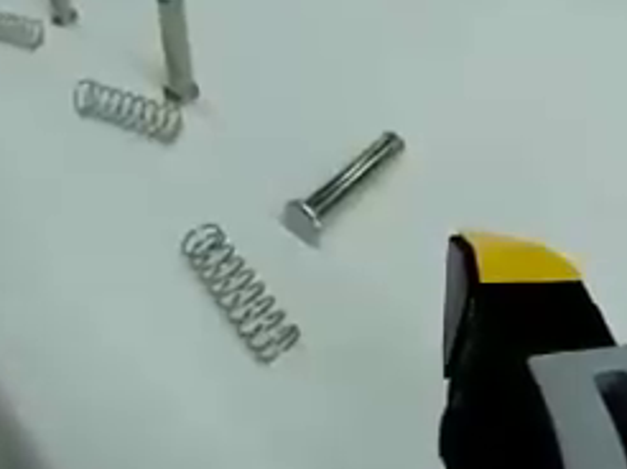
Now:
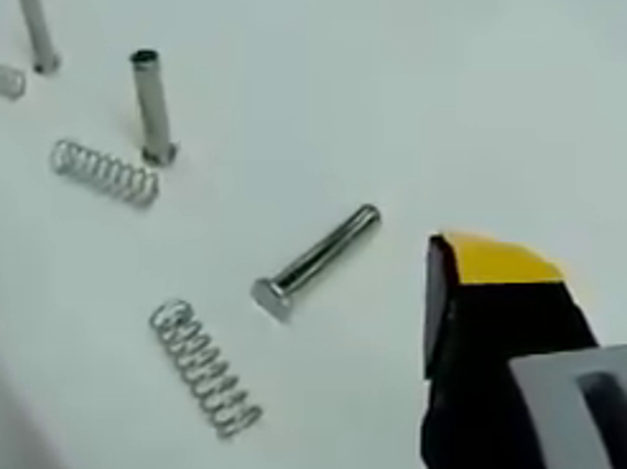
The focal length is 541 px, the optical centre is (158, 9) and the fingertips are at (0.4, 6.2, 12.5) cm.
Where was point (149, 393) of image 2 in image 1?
[178, 323]
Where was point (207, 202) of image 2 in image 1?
[230, 136]
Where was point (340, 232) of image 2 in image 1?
[365, 156]
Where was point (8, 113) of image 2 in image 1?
[27, 62]
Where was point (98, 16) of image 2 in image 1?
out of view
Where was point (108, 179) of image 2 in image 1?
[131, 116]
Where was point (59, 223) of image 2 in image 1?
[81, 161]
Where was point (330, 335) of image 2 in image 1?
[358, 264]
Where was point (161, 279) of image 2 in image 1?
[189, 207]
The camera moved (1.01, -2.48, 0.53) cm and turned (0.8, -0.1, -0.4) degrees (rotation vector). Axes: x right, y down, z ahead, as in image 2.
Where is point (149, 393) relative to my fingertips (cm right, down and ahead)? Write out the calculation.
Same point in image 1: (178, 323)
Lens distortion: too large to triangulate
Estimated depth ≈ 14.6 cm
Right of the camera ≈ -0.3 cm
Down from the camera ≈ 12.7 cm
From the fingertips = (right, down, depth) - fingertips = (-0.3, 12.7, 14.6) - (0.4, 6.2, 12.5) = (-0.7, 6.5, 2.1) cm
If I closed now, would that point be between the fingertips? no
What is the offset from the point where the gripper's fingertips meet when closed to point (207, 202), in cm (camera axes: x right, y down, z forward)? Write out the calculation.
Same point in image 1: (230, 136)
Lens distortion: too large to triangulate
Estimated depth ≈ 22.0 cm
Right of the camera ≈ 2.1 cm
Down from the camera ≈ 8.3 cm
From the fingertips = (right, down, depth) - fingertips = (2.1, 8.3, 22.0) - (0.4, 6.2, 12.5) = (1.7, 2.1, 9.5) cm
If I closed now, would that point be between the fingertips? no
